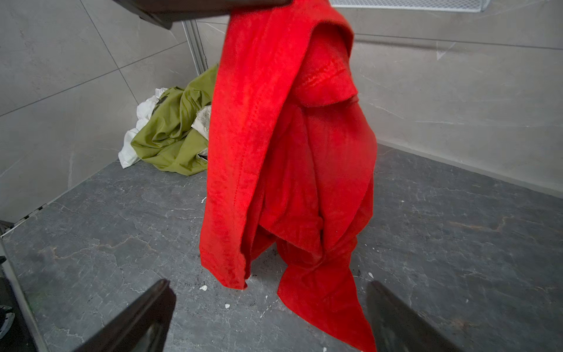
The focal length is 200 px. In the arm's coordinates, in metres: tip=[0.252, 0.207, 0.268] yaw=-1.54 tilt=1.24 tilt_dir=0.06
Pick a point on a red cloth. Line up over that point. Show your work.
Red cloth: at (264, 145)
Going straight down, the gripper lands at: (280, 350)
Error right in the picture ≈ -0.001 m
Error up in the picture ≈ 0.071 m
Picture right, in the arm's axes = (cos(yaw), sin(yaw)) = (cos(-1.54), sin(-1.54)) = (0.031, -1.000)
Picture up, in the arm's axes = (-sin(yaw), cos(yaw)) = (1.000, 0.031)
Move = error right × picture right + error up × picture up = -0.001 × (0.031, -1.000) + 0.071 × (1.000, 0.031) = (0.071, 0.003) m
Target = tip + move = (0.252, 0.207) + (0.071, 0.003) = (0.323, 0.210) m
Distance to move = √(0.071² + 0.003²) = 0.071 m
Lined up already (within 0.02 m)? 0.071 ≥ 0.02, so no
